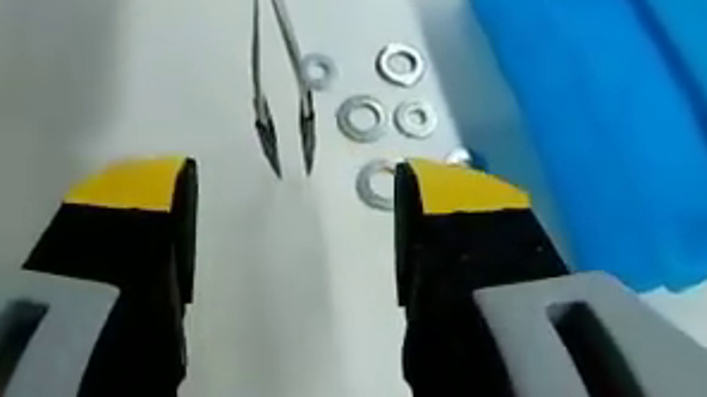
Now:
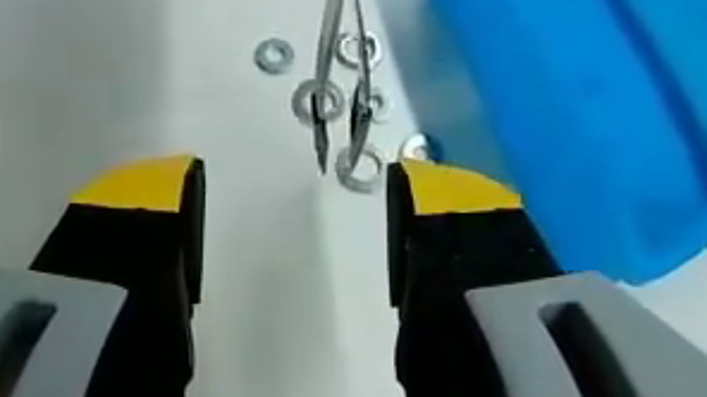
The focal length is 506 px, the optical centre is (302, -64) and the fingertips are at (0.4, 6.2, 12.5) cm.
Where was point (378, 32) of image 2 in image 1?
[418, 46]
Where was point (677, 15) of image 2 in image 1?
[705, 28]
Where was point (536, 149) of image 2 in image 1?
[576, 162]
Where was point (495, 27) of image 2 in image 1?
[534, 42]
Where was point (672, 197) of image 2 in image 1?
[702, 207]
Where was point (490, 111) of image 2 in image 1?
[531, 125]
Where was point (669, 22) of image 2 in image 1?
[698, 35]
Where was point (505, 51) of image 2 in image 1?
[549, 67]
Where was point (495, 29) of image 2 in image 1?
[534, 44]
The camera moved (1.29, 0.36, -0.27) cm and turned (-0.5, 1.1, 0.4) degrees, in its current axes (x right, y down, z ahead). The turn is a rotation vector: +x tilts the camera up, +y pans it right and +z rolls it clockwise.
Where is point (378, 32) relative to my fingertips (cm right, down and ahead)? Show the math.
Match in image 1: (418, 46)
Lens distortion: too large to triangulate
Depth by eye ≈ 20.6 cm
Right of the camera = (x - centre x) · depth / focal length = (378 - 302) · 20.6 / 506 = 3.1 cm
Down from the camera = (y - centre y) · depth / focal length = (32 - (-64)) · 20.6 / 506 = 3.9 cm
Offset = (right, down, depth) - fingertips = (3.1, 3.9, 20.6) - (0.4, 6.2, 12.5) = (2.7, -2.3, 8.1) cm
Between the fingers? no
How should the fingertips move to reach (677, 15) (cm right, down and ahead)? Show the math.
Match in image 1: (705, 28)
Lens distortion: too large to triangulate
Depth by eye ≈ 18.9 cm
Right of the camera ≈ 17.7 cm
Down from the camera ≈ 3.7 cm
Offset = (right, down, depth) - fingertips = (17.7, 3.7, 18.9) - (0.4, 6.2, 12.5) = (17.3, -2.5, 6.4) cm
Between the fingers? no
